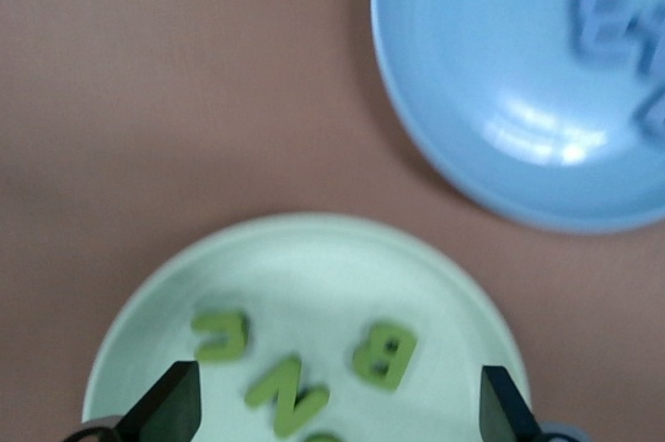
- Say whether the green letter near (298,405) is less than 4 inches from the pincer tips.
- Yes
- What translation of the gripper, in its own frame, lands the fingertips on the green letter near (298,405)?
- Left by 0.9 inches, then down by 1.1 inches, then forward by 1.6 inches
